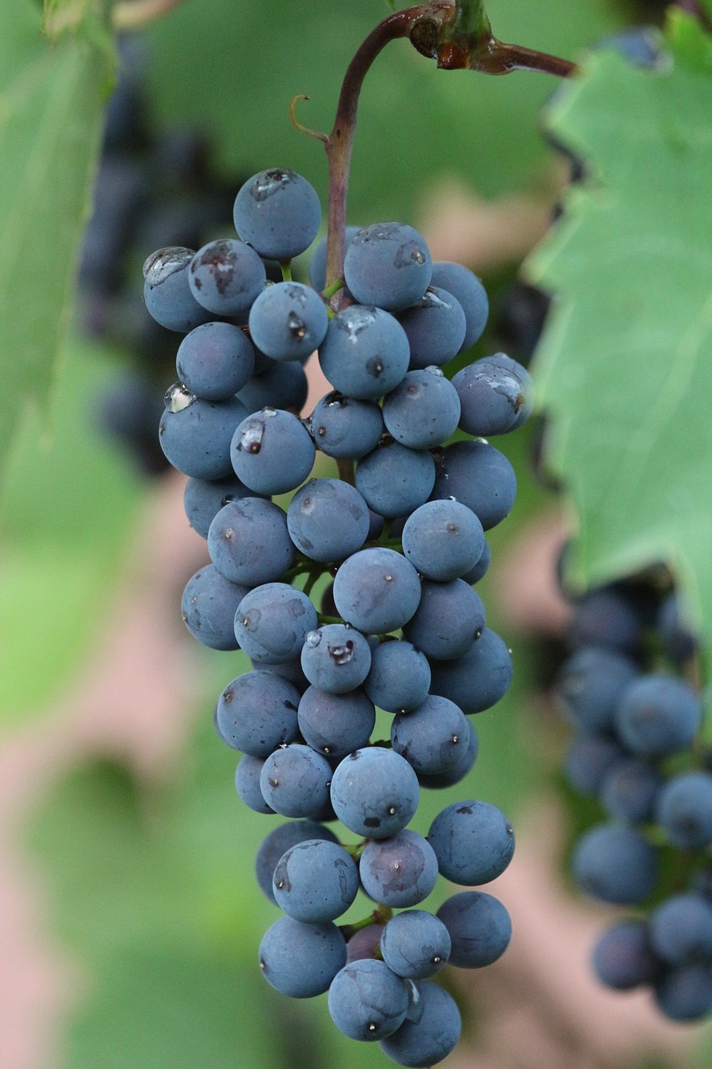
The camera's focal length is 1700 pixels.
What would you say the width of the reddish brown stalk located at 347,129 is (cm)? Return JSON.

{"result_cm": 0.3}

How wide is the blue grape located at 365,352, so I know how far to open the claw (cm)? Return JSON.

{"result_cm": 1.4}

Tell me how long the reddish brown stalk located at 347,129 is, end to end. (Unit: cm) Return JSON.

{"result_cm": 4.2}

